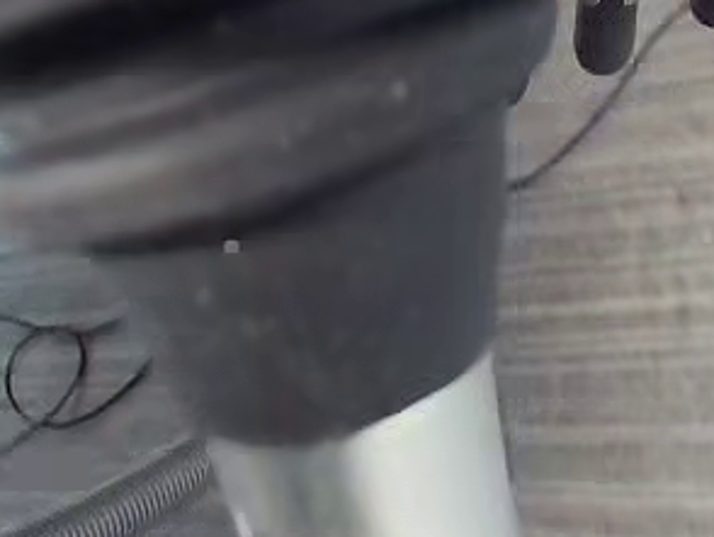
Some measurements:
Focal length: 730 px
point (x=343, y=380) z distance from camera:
2.5 inches
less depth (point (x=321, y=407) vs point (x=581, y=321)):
point (x=321, y=407)
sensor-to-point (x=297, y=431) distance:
2.6 inches
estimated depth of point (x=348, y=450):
2.6 inches
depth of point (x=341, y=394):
2.5 inches
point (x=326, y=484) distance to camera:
2.7 inches
